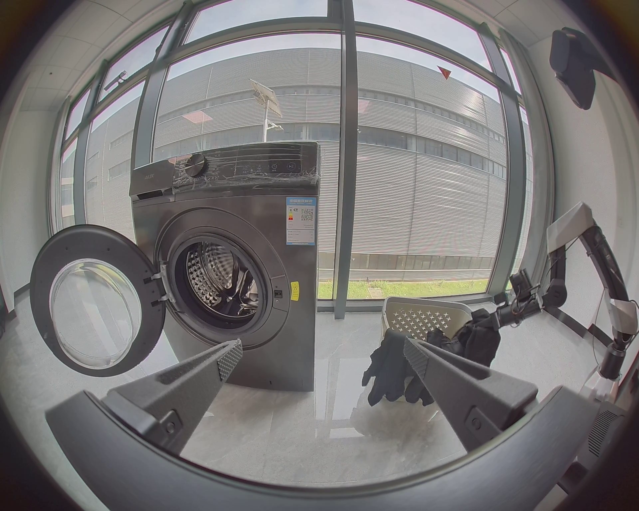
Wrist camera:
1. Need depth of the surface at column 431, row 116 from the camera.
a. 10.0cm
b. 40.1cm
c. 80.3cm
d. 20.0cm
c.
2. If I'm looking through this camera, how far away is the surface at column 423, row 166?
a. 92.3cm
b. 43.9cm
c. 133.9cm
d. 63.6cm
a.
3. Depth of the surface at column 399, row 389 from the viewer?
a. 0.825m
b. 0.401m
b.
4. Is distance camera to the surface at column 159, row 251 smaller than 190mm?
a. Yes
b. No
b.
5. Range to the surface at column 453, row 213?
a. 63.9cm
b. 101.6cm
b.
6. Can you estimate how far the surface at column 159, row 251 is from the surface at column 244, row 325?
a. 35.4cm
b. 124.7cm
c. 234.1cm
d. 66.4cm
a.
